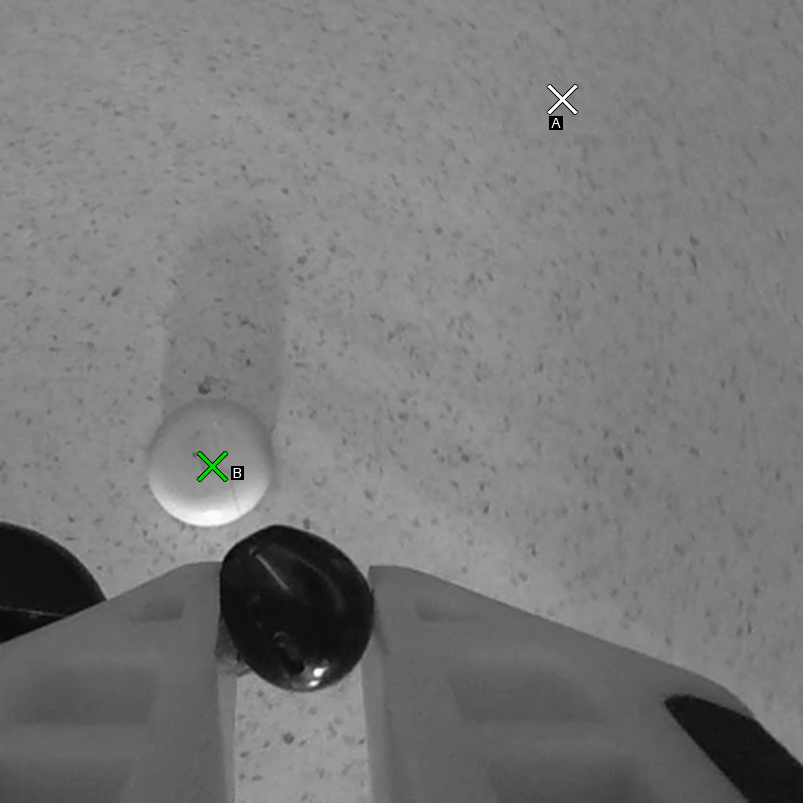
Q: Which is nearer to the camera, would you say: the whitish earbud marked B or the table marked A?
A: The whitish earbud
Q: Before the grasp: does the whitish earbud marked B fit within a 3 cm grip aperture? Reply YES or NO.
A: NO
